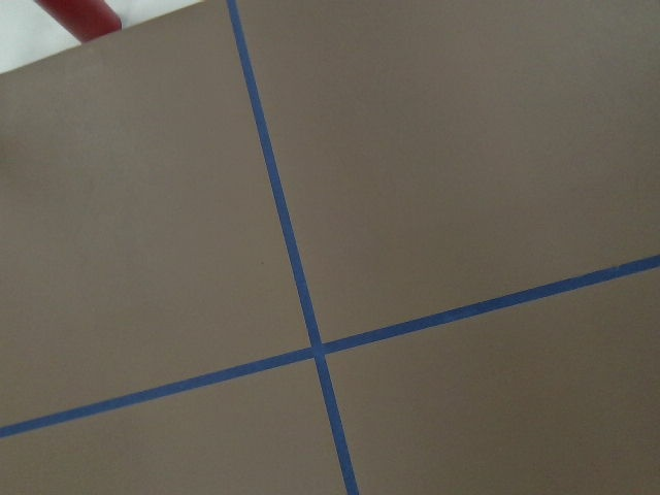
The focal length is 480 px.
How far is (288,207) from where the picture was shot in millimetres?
420

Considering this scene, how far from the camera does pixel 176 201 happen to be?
0.430m

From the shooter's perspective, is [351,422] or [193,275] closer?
[351,422]

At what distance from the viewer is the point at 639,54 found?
40.4 centimetres

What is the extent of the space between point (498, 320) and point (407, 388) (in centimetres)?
9.3

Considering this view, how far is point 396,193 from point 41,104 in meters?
0.346

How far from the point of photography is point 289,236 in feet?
1.367

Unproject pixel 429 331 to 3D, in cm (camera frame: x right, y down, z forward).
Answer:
(8.2, 6.7, 39.6)

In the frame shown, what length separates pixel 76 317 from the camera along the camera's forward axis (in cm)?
42.8

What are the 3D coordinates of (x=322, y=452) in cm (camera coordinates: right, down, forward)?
(-0.7, 16.6, 39.3)

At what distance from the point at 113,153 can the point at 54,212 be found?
78 mm

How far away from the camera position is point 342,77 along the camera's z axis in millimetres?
428

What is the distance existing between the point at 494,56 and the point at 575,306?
0.223m

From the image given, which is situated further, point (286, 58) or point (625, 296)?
point (286, 58)

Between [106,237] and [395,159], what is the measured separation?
0.268 m

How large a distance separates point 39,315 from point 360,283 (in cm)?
29.0

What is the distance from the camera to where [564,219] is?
395 millimetres

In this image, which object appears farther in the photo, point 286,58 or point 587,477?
point 286,58

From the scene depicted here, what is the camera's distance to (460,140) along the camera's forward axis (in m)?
0.411

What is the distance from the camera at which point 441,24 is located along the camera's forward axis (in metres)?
0.425

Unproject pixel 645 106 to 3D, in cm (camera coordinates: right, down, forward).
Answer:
(26.3, -12.0, 39.9)
